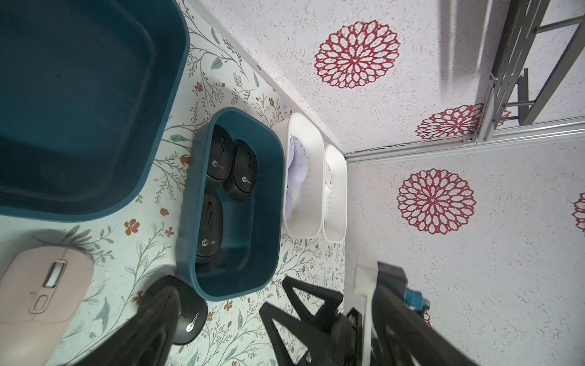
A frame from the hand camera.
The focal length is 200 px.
Tell me the distance between the camera and the black mouse at pixel (210, 237). Answer in centimetres. 28.3
What's the z-distance of the small teal bin at pixel (240, 270) from the camera? Answer in centimetres. 35.4
Which side would I find the small teal bin at pixel (240, 270) on relative to my fingers, left or right? left
The gripper needs to line up with the black mouse at pixel (210, 237); what side-to-side move does that take? Answer in centimetres. Count right as positive. -9.4
